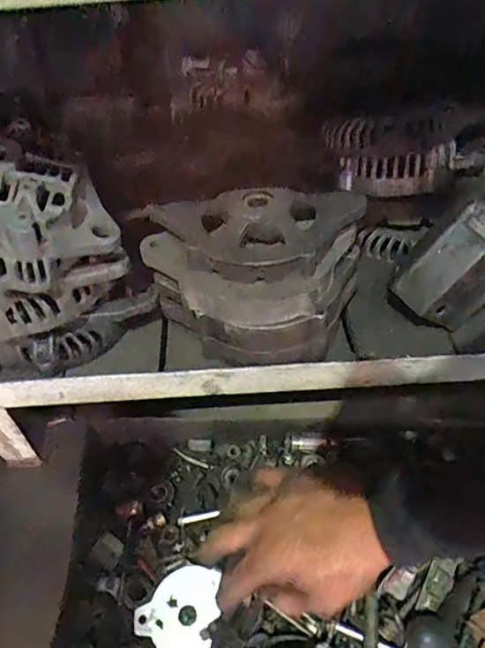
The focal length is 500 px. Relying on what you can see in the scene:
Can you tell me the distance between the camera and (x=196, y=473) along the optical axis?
0.514 metres

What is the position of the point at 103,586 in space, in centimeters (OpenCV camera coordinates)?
(-12.1, 22.9, 43.6)

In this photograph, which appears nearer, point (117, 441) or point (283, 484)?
point (283, 484)

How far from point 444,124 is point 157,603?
586 millimetres

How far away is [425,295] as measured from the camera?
1.488 ft

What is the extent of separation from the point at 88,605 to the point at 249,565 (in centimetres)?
15.6

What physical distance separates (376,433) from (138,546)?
0.851 feet

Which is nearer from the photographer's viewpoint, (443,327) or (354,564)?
(354,564)

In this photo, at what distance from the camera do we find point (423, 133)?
474 mm

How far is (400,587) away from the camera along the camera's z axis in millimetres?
394

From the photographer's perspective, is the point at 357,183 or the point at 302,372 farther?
the point at 357,183

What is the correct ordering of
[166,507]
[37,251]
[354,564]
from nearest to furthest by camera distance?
[354,564] → [37,251] → [166,507]

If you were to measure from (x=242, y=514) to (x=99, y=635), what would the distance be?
0.511 feet

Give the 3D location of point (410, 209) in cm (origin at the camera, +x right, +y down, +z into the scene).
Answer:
(17.1, -11.7, 50.9)

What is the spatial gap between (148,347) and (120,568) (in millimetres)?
201

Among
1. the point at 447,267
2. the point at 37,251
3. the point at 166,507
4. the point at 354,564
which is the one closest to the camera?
the point at 354,564

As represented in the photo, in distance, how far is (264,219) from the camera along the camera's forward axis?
406mm

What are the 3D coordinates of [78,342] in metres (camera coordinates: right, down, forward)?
(-0.155, 0.018, 0.469)

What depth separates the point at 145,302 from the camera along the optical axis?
18.74 inches

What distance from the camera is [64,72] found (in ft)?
1.404

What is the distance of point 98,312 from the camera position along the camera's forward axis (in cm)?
46.7

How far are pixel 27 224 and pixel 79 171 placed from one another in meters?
0.072

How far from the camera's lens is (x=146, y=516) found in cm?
48.0
